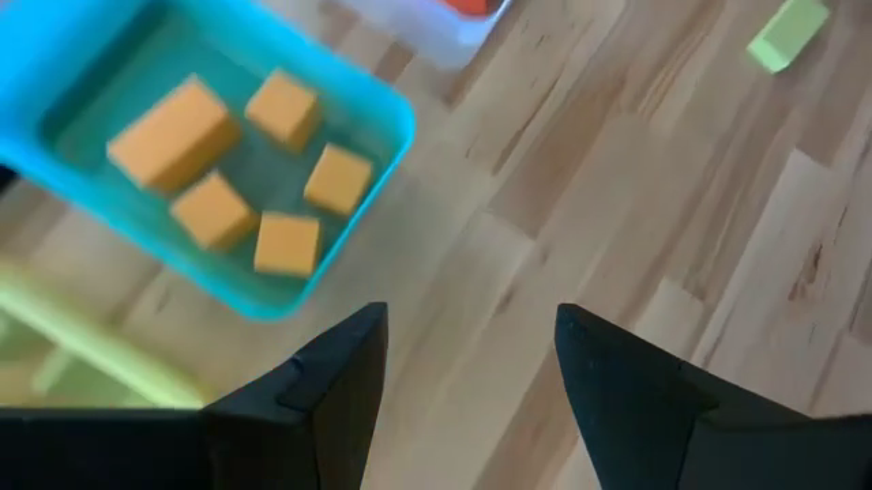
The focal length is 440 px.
Operator: Someone faces the lens and wants the green block at <777, 46>. Starting from the orange block at <213, 213>, which way should they reach, their right or left?
Robot: left
Operator: If the green block at <777, 46> and the orange block at <213, 213> are sorted by x with reverse=True, which ends up last, the green block at <777, 46> or the orange block at <213, 213>?
Robot: the orange block
Operator: If this picture were projected onto a screen, which side would the teal bin at <101, 55> be on for the audience in front: right or left?
Robot: left
